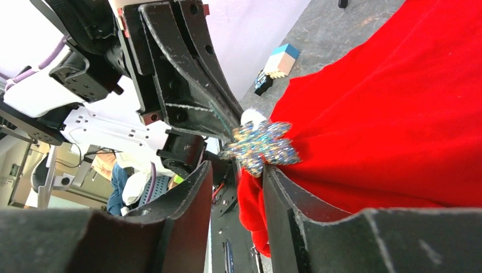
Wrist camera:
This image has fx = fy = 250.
Query: Q: lateral offset of the tiny pale jagged brooch located at (x=260, y=147) from the end effector's fingertips. Report lengths in cm.
Result: right: 1.4 cm
